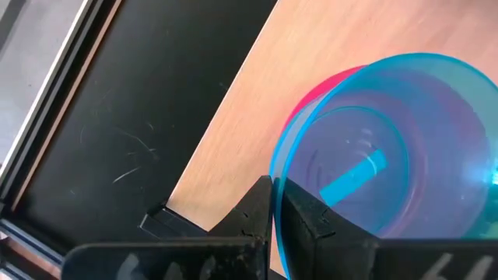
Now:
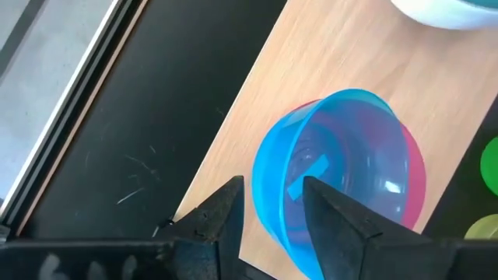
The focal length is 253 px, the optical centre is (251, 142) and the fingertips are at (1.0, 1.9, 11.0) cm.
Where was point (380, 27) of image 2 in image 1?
out of view
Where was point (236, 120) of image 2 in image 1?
[239, 94]
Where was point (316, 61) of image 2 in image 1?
[339, 23]
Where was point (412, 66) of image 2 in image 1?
[462, 29]
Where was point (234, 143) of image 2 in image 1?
[237, 121]
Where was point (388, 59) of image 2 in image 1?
[430, 22]
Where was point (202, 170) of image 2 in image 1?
[199, 151]
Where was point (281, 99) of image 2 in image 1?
[294, 71]
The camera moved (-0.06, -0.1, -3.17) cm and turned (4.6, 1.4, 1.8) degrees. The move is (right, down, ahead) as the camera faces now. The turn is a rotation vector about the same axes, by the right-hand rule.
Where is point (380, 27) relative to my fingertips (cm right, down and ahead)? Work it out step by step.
Same point in image 1: out of view, so can't triangulate
Estimated depth ≈ 21.7 cm
Right of the camera ≈ 11.3 cm
Down from the camera ≈ -10.0 cm
From the fingertips = (right, down, depth) - fingertips = (11.3, -10.0, 21.7) - (1.0, 1.9, 11.0) = (10.3, -11.9, 10.7) cm
Would the fingertips close on that exact spot? no
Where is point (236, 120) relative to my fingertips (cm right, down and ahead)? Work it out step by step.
Same point in image 1: (239, 94)
Lens distortion: small
Corrected for the turn = (239, 94) rotated by (-4.6, -1.4, -1.8) degrees = (232, 115)
Disparity in y = 115 - 120 = -5 px, too small to triangulate
Estimated depth ≈ 22.1 cm
Right of the camera = (x - centre x) · depth / focal length = (236 - 251) · 22.1 / 253 = -1.3 cm
Down from the camera = (y - centre y) · depth / focal length = (120 - 142) · 22.1 / 253 = -1.9 cm
From the fingertips = (right, down, depth) - fingertips = (-1.3, -1.9, 22.1) - (1.0, 1.9, 11.0) = (-2.3, -3.8, 11.1) cm
Would the fingertips close on that exact spot? no
